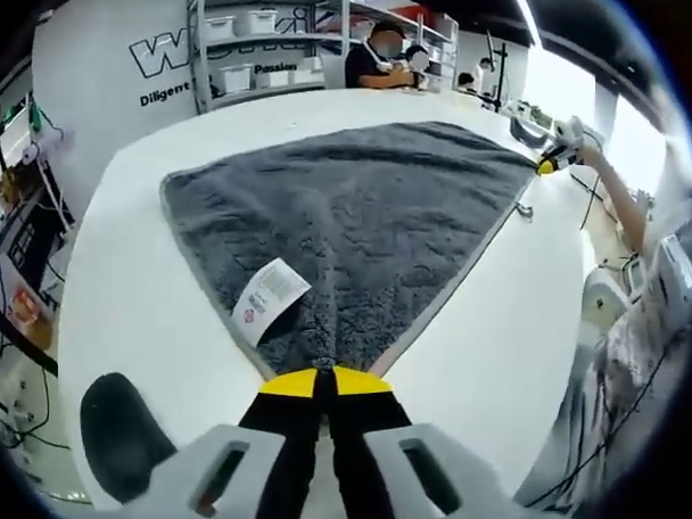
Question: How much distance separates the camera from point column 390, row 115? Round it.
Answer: 0.57 m

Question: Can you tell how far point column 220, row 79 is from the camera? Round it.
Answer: 1.51 m

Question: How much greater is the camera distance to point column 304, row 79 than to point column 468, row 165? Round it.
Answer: 1.57 m

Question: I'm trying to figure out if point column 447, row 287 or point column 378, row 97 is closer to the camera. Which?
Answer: point column 447, row 287

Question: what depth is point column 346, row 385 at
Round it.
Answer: 0.09 m

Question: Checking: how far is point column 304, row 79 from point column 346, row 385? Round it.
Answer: 2.63 m

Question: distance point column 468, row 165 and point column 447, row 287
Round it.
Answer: 0.26 m

